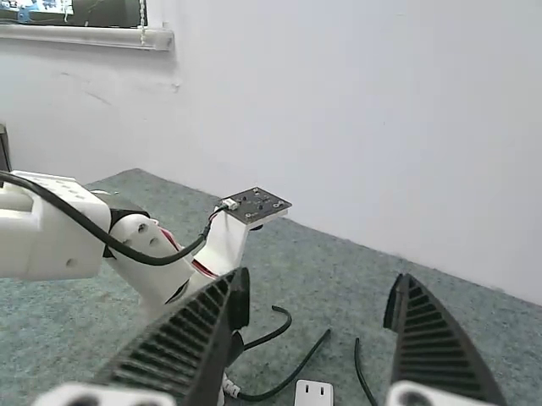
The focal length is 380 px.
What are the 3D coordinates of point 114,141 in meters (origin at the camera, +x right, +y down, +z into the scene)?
(-0.355, -0.134, 0.827)

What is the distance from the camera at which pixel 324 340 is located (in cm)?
38.3

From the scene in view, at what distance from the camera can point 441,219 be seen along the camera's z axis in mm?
491

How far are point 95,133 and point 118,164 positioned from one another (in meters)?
0.09

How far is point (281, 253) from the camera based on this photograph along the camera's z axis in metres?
0.53

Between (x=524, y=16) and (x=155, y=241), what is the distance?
41.5cm

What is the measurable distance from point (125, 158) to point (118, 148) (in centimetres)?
2.9

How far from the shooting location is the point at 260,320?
1.331ft

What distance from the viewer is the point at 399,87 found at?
46.8 cm

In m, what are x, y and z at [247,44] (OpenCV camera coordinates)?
(-0.046, -0.235, 0.565)

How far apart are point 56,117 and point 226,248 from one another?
87.7 centimetres

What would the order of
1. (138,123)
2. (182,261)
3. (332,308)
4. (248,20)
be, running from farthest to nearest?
(138,123)
(248,20)
(332,308)
(182,261)

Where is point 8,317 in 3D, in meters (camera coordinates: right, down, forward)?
(-0.277, 0.117, 0.391)

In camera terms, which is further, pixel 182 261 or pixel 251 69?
pixel 251 69

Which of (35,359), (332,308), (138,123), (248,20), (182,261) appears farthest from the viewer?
(138,123)

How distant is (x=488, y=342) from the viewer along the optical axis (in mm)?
393

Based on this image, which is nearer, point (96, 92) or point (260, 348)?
point (260, 348)

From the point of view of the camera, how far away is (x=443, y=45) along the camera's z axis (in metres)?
0.43

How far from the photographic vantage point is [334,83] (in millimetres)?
511

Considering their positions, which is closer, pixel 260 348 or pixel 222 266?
pixel 222 266

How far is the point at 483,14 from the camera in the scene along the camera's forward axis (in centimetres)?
39.9

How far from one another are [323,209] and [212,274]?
0.36 meters

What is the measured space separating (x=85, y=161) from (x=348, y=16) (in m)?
0.71
